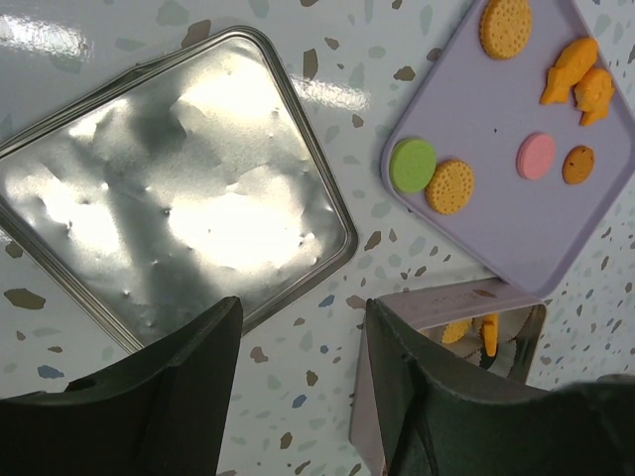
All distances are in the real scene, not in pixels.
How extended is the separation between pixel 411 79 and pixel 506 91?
101 millimetres

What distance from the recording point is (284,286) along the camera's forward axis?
309 millimetres

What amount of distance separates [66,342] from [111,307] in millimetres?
36

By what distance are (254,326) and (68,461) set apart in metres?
0.259

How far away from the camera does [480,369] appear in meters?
0.082

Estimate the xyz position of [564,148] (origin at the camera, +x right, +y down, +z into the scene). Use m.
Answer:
(0.246, -0.095, 0.393)

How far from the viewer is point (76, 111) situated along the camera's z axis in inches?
8.39

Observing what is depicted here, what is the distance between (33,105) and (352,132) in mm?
197

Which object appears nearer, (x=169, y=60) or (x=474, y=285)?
(x=169, y=60)

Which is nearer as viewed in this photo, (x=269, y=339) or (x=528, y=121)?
(x=269, y=339)

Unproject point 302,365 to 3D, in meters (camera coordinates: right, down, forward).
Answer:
(-0.020, 0.111, 0.346)

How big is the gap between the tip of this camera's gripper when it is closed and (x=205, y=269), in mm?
149

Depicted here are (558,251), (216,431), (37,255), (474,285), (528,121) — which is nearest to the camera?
(216,431)

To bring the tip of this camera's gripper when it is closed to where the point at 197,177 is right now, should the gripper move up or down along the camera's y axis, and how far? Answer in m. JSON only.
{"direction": "up", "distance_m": 0.066}

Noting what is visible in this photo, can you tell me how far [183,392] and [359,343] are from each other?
0.971ft

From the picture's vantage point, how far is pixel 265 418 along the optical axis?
13.71 inches

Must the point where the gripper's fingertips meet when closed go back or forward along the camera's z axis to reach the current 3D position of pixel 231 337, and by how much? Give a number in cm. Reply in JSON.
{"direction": "back", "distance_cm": 1.8}

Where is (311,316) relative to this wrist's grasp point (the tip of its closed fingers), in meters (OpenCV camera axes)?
(-0.003, 0.040, 0.183)

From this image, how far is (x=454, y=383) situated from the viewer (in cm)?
7.1

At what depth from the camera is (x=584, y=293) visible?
0.514 metres

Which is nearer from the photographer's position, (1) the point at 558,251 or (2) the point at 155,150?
(2) the point at 155,150

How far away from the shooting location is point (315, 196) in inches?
11.58

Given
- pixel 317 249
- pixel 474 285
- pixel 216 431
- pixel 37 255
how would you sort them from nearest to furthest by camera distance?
1. pixel 216 431
2. pixel 37 255
3. pixel 317 249
4. pixel 474 285

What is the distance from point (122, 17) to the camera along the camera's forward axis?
0.208 m

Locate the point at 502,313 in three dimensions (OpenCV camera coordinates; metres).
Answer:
(0.183, 0.074, 0.394)

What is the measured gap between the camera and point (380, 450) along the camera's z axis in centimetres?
35.8

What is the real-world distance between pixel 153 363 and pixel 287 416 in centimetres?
30.7
